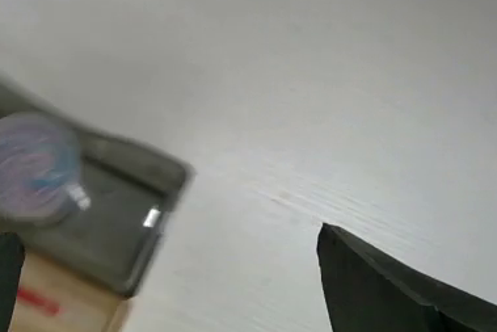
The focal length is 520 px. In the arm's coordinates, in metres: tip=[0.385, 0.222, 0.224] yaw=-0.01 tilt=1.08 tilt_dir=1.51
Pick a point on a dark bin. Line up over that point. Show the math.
Dark bin: pixel (119, 235)
Where the gripper would land: (154, 259)
Offset right in the picture ≈ -0.021 m
Offset up in the picture ≈ 0.017 m
Picture right, in the arm's axes = (cos(yaw), sin(yaw)) = (cos(-0.01), sin(-0.01)) = (1.000, -0.010)
Picture up, in the arm's axes = (-sin(yaw), cos(yaw)) = (0.010, 1.000)
Move = offset right × picture right + offset up × picture up = -0.021 × (1.000, -0.010) + 0.017 × (0.010, 1.000) = (-0.021, 0.017) m
Target = tip + move = (0.385, 0.222) + (-0.021, 0.017) = (0.364, 0.239) m
Length of the move = √((-0.021)² + 0.017²) = 0.027 m
Lined up before moving (within 0.02 m)? 0.027 ≥ 0.02, so no
